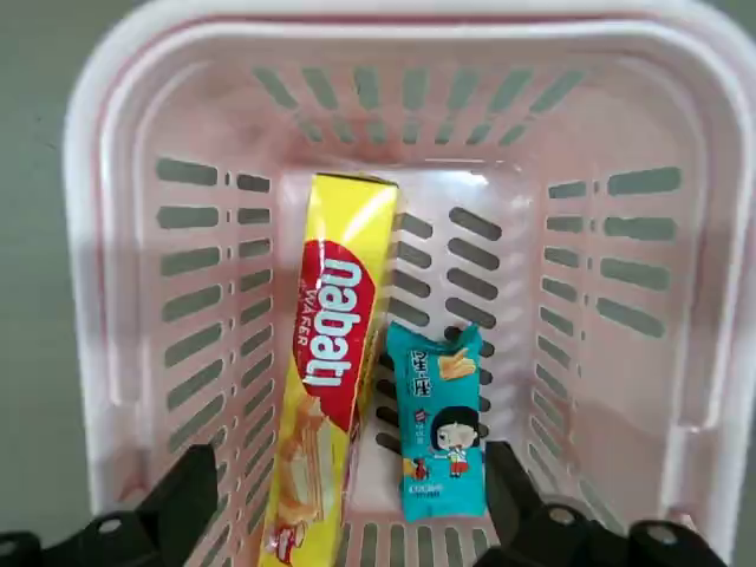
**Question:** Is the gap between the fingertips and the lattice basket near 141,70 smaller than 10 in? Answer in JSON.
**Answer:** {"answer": true}

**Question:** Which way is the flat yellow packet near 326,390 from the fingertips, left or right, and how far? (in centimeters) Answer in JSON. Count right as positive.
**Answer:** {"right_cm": -1.4}

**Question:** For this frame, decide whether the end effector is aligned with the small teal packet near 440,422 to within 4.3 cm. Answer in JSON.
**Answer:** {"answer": false}

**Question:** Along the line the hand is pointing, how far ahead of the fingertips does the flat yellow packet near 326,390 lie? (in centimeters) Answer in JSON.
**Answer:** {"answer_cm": 4.0}

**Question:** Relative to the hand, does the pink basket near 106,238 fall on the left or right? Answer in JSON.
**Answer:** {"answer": "left"}

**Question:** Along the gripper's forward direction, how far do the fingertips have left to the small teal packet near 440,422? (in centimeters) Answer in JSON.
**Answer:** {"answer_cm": 9.9}

